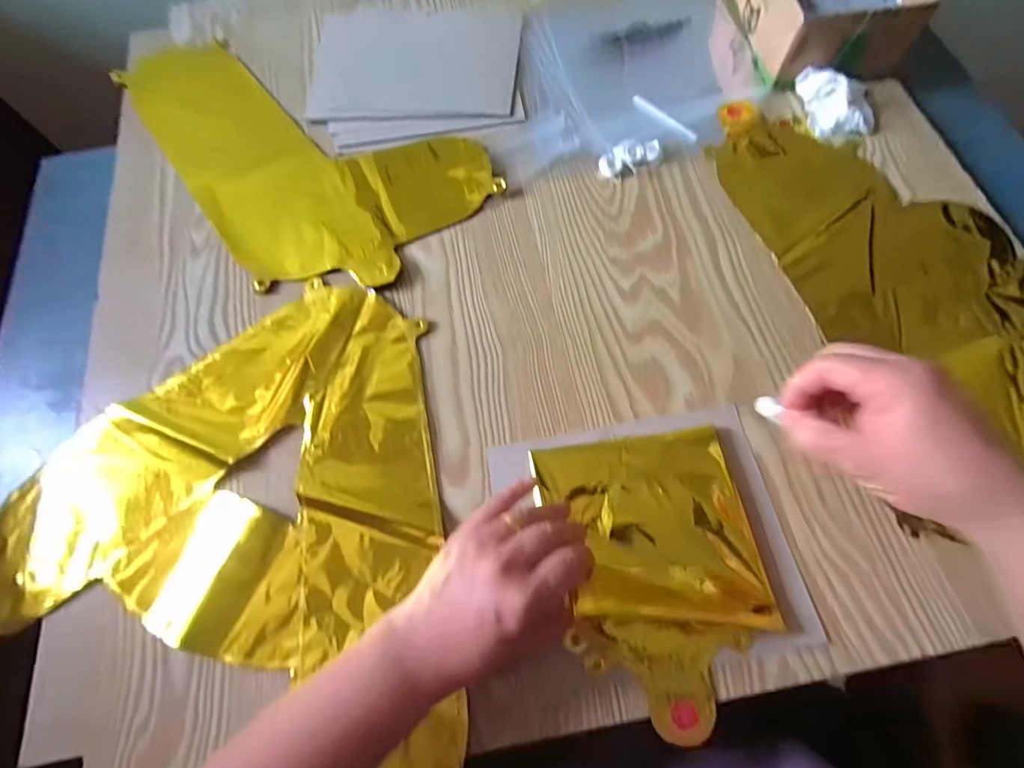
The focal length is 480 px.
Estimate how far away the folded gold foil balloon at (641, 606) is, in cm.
31.7
